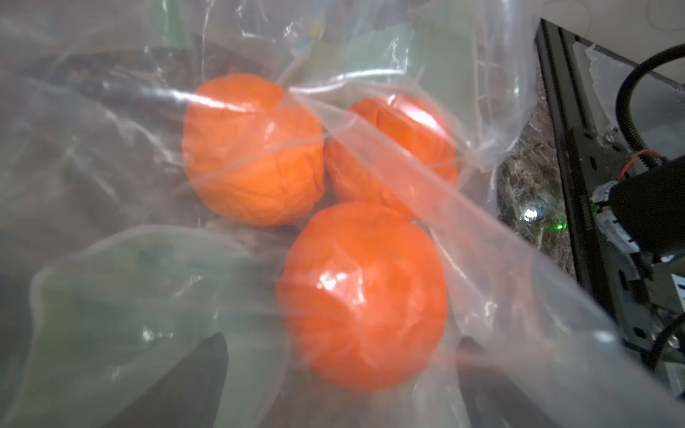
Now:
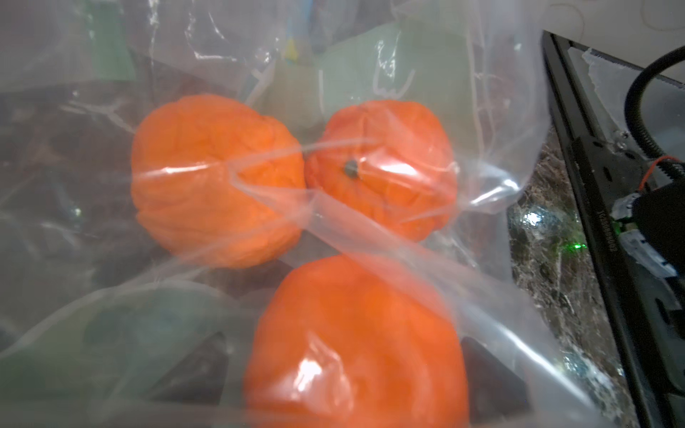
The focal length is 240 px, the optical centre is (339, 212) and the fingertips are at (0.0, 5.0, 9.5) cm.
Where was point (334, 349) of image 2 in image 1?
[355, 259]
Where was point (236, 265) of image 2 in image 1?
[258, 221]
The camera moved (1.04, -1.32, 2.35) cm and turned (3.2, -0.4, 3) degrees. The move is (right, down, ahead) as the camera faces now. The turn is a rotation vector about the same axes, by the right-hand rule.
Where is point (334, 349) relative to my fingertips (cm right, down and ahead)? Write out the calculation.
Same point in image 1: (355, 259)
Lens distortion: small
Without the rotation = (355, 259) rotated by (-3.2, 0.4, -3) degrees = (360, 272)
Disparity in y = 272 - 349 = -77 px
Pixels from centre = 272 - 212 = 60 px
Depth = (focal length × move down - pixels from centre × move ahead) / disparity = (240 × (-1.32) - 60 × 2.35) / (-77) = (-316.8 - 141) / (-77) = -457.8 / (-77) = 5.9 cm
Right of the camera ≈ -0.1 cm
Down from the camera ≈ 3.2 cm
From the fingertips = (right, down, depth) - fingertips = (-0.1, 3.2, 5.9) - (0.0, 5.0, 9.5) = (-0.1, -1.8, -3.6) cm
Between the fingers? no
